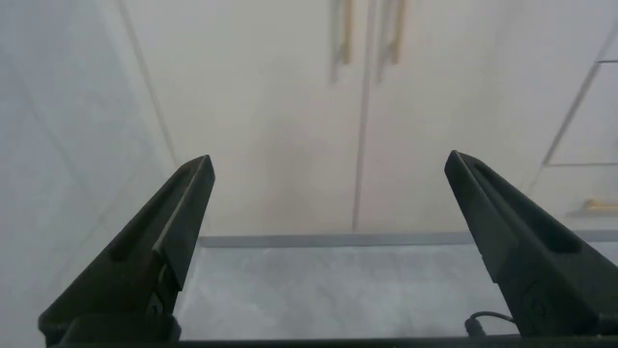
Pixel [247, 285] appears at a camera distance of 81.0 cm.
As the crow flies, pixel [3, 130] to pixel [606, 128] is 100.2 cm.
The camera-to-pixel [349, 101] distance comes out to 59.2 cm.
